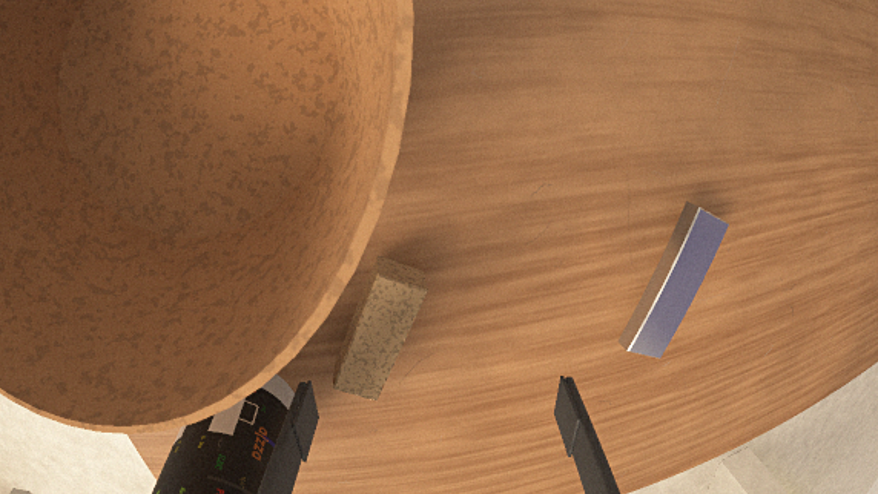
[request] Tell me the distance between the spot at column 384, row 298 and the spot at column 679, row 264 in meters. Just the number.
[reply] 0.141
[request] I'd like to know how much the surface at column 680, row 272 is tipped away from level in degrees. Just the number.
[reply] 1
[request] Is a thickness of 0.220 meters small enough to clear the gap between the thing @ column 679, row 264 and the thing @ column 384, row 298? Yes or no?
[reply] No
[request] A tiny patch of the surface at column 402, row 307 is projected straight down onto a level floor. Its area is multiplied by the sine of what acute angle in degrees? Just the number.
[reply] 90
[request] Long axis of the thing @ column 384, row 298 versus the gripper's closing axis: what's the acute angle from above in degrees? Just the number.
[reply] 66
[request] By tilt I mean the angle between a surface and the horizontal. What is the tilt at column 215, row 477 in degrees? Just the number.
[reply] 90
